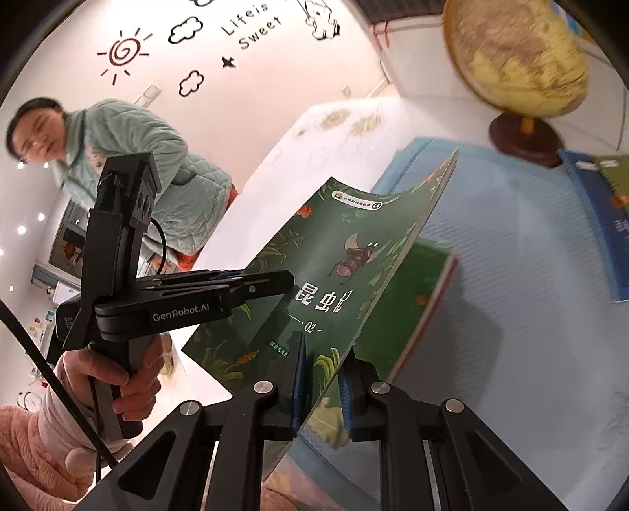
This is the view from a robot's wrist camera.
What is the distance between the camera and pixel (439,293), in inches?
8.7 in

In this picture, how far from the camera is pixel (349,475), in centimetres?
19.0 cm

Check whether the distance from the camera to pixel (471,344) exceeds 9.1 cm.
Yep

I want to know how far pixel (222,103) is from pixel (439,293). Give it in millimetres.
1416 mm

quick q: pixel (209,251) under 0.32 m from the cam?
Nope

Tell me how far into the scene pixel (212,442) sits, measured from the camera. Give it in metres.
0.059 m

